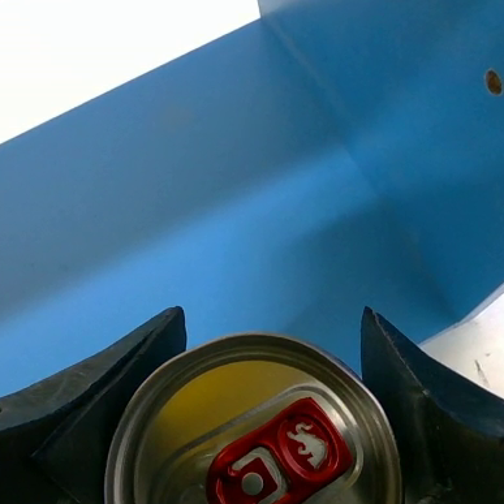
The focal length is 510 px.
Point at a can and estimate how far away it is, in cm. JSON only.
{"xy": [252, 464], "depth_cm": 8.7}
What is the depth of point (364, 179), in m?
0.251
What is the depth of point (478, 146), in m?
0.133
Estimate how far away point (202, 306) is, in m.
0.238
